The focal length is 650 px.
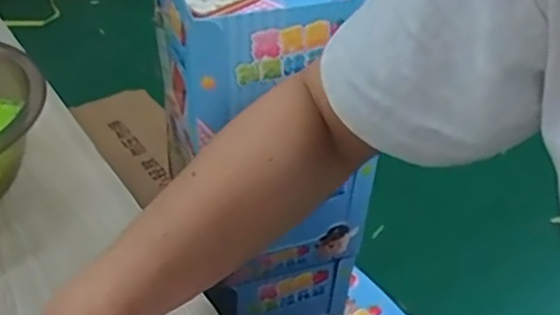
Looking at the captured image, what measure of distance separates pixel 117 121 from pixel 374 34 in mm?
907

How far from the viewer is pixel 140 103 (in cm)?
118.9

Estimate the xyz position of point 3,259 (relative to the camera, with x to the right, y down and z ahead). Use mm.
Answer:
(-192, 71, 434)

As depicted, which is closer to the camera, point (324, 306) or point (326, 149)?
point (326, 149)

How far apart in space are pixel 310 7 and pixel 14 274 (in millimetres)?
274

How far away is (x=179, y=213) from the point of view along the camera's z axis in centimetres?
33.0

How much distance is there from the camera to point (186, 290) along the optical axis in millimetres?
335

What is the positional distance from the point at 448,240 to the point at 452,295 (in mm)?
103

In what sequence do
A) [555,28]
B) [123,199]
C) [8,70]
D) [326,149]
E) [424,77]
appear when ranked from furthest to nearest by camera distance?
[8,70], [123,199], [326,149], [424,77], [555,28]

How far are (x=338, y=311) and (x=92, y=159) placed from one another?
1.017 ft

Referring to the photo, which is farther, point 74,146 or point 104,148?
point 104,148

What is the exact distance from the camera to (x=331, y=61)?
351mm

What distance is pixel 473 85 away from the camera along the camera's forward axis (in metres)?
0.286

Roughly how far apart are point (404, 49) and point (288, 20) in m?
0.165

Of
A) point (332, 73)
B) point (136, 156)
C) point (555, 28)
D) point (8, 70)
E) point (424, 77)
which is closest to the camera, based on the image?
point (555, 28)

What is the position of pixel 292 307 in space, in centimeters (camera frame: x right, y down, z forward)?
(1.2, 14.9, 64.8)

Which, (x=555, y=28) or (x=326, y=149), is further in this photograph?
(x=326, y=149)

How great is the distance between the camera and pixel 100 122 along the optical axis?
1.157 metres

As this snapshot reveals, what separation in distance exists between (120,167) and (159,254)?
809 millimetres

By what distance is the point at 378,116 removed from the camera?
0.330 metres

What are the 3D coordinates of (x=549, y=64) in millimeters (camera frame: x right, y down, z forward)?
(100, -34, 261)

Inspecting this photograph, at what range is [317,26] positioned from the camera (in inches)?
18.54

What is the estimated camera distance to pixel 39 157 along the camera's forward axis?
1.675 feet
